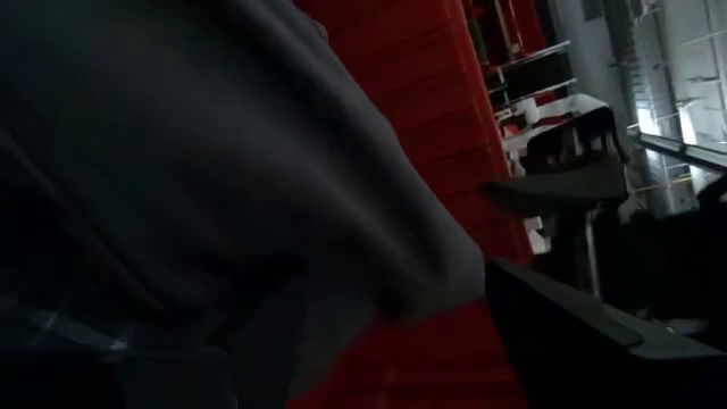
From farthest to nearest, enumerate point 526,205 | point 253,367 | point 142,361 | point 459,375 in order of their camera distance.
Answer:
point 459,375 → point 526,205 → point 253,367 → point 142,361

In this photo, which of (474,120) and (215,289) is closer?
(215,289)

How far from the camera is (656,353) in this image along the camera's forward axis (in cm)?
5.4

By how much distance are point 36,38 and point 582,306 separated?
0.377 ft

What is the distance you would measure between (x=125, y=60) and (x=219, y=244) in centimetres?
4.4

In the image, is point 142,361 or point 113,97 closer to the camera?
point 142,361

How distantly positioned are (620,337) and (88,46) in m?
0.108

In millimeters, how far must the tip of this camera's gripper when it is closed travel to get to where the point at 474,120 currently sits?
217

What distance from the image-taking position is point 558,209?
19.8 cm

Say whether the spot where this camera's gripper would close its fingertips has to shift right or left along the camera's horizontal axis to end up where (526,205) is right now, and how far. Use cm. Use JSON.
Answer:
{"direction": "right", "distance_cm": 7.3}

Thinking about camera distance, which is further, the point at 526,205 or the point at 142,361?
the point at 526,205

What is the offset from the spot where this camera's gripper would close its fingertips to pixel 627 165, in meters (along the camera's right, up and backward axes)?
(0.135, 0.043, -0.093)

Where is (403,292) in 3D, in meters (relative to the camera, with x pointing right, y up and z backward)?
(0.011, -0.025, -0.110)

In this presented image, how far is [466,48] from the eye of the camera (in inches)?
11.05

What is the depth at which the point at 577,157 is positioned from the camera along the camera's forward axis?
0.235 m

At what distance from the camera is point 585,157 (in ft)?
0.734

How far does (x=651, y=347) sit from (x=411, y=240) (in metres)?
0.059

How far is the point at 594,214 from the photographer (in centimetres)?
21.1

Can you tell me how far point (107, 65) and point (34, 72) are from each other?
13 mm

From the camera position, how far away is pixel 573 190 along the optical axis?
18.4 cm

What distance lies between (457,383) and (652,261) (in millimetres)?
157

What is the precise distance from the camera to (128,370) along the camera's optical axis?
0.122 feet

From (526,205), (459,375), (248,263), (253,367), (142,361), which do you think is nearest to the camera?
(142,361)

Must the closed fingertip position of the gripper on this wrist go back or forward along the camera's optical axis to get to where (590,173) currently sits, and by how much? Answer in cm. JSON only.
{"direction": "forward", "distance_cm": 8.7}

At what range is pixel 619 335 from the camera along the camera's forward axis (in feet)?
0.199

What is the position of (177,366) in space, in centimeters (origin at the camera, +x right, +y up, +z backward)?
(-2.3, -1.9, -4.5)

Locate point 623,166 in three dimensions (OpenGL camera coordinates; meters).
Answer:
(0.140, 0.023, -0.198)
